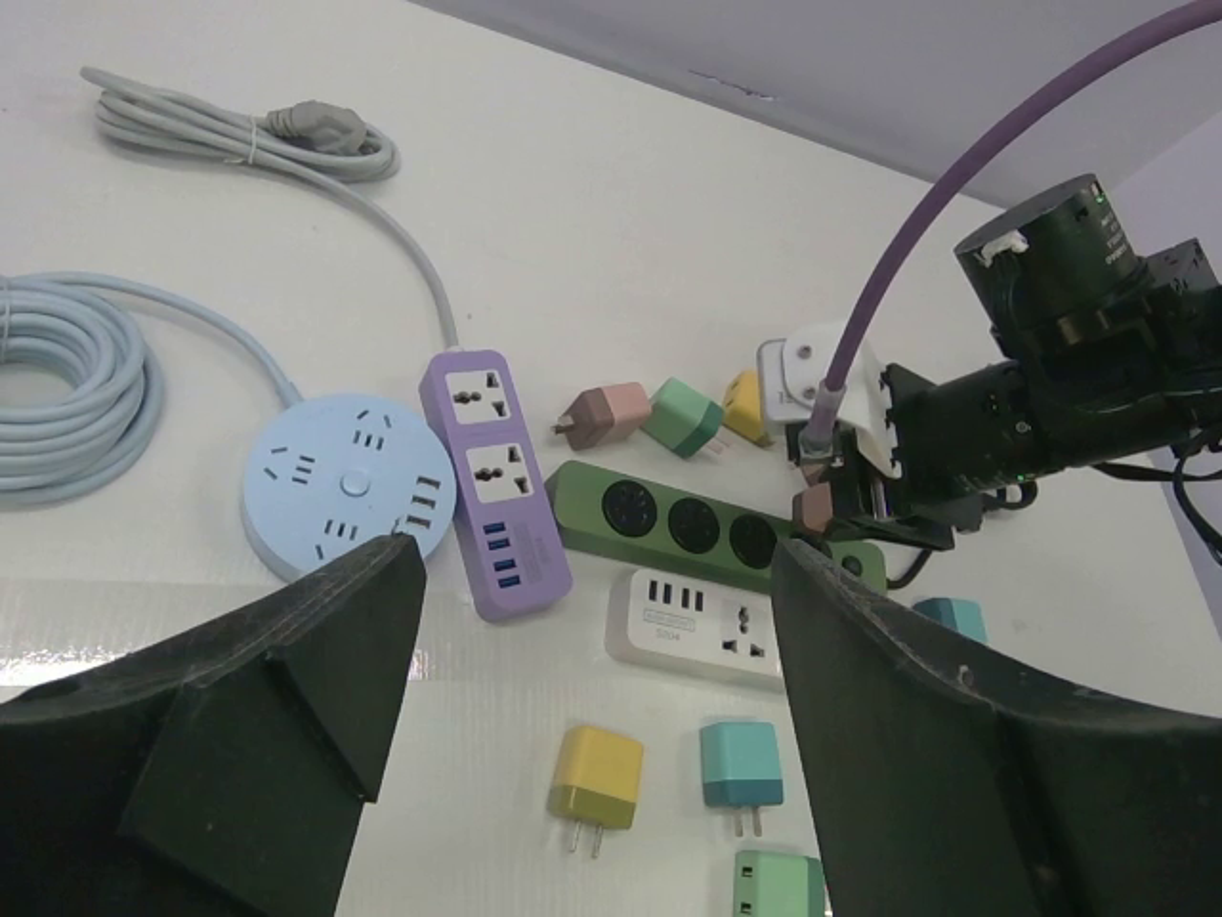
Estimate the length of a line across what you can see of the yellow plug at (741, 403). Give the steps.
Real size ≈ 4.8 cm
Edge pixels: (736, 377), (749, 440)
Apparent size = √((749 - 736)² + (440 - 377)²) = 64 px
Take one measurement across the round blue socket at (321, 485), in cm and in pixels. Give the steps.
Real size ≈ 10.6 cm
Edge pixels: (243, 500), (450, 462)
Apparent size = √((450 - 243)² + (500 - 462)²) = 210 px
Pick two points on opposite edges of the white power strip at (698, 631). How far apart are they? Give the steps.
Real size ≈ 5.5 cm
Edge pixels: (690, 673), (708, 583)
Apparent size = √((708 - 690)² + (673 - 583)²) = 92 px
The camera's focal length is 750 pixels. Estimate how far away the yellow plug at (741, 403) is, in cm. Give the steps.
Distance = focal length · real size / apparent size = 750 · 4.8 / 64 = 56.2 cm
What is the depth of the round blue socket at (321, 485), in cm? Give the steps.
Distance = focal length · real size / apparent size = 750 · 10.6 / 210 = 37.9 cm
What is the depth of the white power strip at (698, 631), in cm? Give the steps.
Distance = focal length · real size / apparent size = 750 · 5.5 / 92 = 44.8 cm
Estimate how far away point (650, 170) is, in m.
0.633
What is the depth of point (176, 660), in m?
0.083
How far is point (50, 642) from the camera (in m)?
0.335
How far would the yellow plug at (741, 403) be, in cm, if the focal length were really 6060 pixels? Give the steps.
Distance = focal length · real size / apparent size = 6060 · 4.8 / 64 = 454.5 cm
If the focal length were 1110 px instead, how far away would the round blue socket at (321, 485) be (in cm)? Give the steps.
Distance = focal length · real size / apparent size = 1110 · 10.6 / 210 = 56.0 cm
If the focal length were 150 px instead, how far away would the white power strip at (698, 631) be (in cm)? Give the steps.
Distance = focal length · real size / apparent size = 150 · 5.5 / 92 = 9.0 cm
